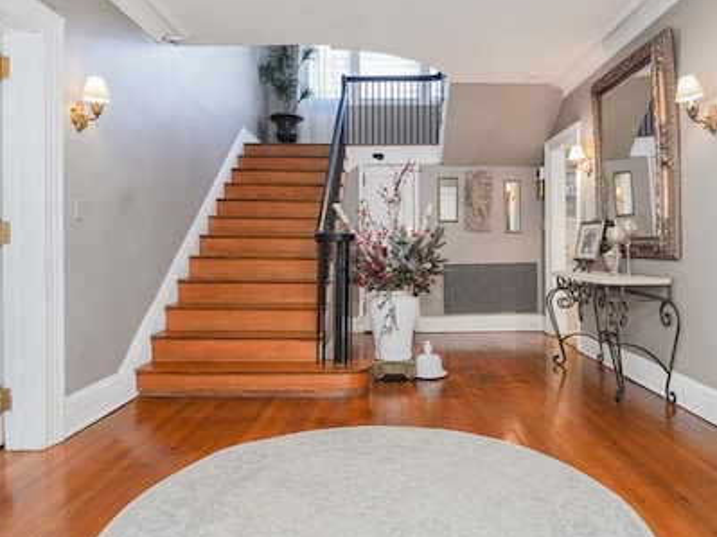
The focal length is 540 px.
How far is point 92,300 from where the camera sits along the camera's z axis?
3183 millimetres

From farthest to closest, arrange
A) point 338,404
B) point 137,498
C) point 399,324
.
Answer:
point 399,324 > point 338,404 > point 137,498

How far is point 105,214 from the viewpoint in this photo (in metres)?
3.31

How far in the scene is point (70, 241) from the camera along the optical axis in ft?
9.59

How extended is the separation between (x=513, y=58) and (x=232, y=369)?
330cm

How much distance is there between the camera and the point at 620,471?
7.41ft

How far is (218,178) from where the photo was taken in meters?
5.54

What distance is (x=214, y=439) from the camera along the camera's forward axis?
9.21 feet

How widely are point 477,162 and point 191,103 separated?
317 centimetres

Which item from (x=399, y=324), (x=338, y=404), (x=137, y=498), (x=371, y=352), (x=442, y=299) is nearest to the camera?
(x=137, y=498)

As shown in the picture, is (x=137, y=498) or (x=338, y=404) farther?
(x=338, y=404)

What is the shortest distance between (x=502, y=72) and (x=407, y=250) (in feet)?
6.70

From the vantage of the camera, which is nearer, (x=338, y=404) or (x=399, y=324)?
(x=338, y=404)

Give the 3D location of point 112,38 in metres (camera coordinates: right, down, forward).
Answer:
(-1.51, -1.42, 3.33)

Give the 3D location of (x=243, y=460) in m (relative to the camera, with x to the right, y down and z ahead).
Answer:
(-0.50, 0.84, 2.47)

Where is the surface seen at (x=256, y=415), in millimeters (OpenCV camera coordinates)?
(-578, 838, 3180)

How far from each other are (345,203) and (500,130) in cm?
205

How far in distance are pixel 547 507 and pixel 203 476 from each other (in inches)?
53.3

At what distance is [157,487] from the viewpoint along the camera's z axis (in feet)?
7.28

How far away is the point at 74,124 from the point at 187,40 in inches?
62.7

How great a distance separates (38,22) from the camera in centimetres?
260

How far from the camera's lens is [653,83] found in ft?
10.7

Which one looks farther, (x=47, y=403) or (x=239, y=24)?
(x=239, y=24)
